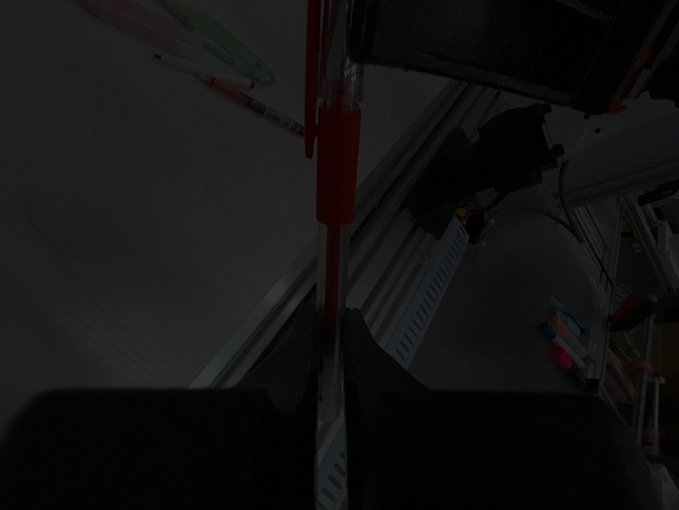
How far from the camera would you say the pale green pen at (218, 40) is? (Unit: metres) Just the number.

0.358

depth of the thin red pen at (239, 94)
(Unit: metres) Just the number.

0.366

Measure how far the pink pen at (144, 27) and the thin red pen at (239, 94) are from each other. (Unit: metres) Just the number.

0.085

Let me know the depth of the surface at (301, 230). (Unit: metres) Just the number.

0.389

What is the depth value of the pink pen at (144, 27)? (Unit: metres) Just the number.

0.316

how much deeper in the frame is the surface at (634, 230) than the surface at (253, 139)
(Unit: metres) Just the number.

0.796

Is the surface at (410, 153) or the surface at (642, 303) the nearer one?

surface at (410, 153)

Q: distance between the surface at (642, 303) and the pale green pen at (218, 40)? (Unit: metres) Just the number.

0.884

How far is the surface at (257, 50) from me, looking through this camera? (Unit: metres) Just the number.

0.399

